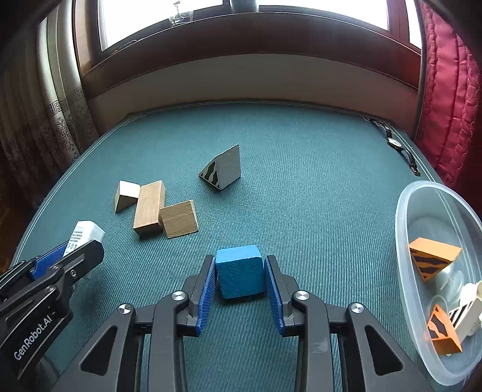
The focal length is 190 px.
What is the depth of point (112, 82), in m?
0.370
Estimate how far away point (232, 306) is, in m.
0.117
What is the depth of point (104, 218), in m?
0.179
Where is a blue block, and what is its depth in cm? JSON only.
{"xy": [240, 270], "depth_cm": 11.1}
